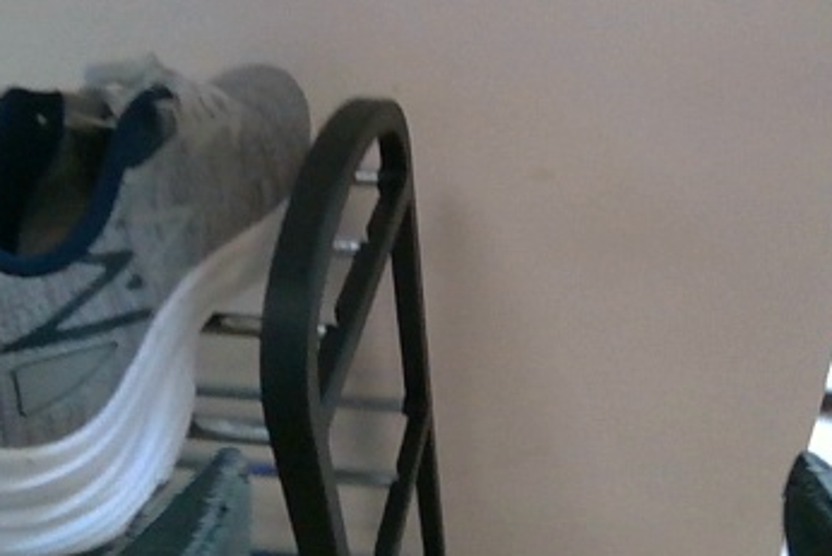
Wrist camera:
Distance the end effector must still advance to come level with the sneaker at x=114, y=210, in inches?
about 7.6 in
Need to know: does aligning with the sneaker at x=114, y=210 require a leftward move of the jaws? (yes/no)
yes
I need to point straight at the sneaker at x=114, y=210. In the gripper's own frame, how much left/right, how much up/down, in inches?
left by 4.3 in, down by 2.6 in
